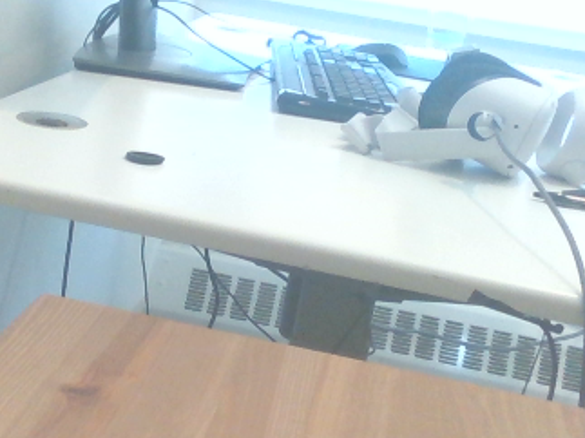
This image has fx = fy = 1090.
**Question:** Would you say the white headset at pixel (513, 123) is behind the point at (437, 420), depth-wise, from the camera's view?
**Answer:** Yes.

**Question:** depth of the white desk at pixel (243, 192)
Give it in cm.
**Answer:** The depth is 93.2 cm.

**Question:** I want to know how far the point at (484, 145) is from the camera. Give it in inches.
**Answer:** Around 42.4 in.

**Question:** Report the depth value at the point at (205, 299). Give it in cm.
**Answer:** 241.1 cm.

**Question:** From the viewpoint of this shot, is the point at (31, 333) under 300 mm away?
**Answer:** No.

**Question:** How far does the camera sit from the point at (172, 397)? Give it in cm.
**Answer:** It's about 58.7 cm away.

